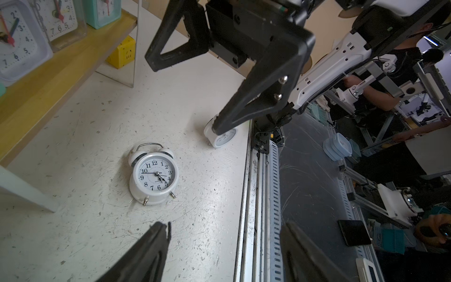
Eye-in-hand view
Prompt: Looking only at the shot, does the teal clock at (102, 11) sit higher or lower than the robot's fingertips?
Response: higher

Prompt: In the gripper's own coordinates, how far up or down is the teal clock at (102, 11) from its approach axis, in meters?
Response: 0.142 meters up

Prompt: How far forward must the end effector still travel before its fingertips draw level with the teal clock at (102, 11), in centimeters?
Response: 21.7 centimeters

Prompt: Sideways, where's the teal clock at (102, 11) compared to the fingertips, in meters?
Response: 0.175 meters to the left

